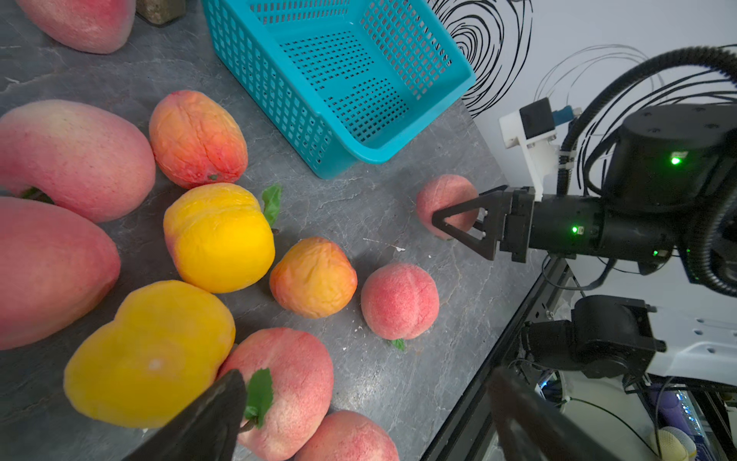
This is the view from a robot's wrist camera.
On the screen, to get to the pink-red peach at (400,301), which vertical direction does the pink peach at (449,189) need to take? down
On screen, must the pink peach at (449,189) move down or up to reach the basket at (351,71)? up
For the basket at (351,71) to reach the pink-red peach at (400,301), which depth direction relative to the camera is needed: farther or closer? closer
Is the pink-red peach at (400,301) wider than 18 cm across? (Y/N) N
